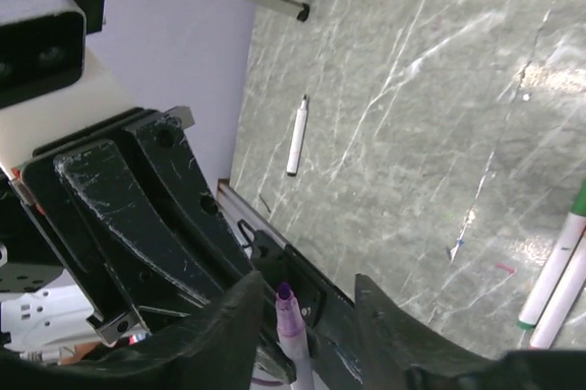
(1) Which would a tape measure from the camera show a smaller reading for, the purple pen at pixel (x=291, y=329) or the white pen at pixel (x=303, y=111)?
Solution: the purple pen
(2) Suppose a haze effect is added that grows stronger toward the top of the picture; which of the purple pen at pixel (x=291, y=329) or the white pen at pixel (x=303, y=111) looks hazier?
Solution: the white pen
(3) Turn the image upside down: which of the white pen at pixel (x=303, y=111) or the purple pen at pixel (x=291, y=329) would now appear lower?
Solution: the white pen
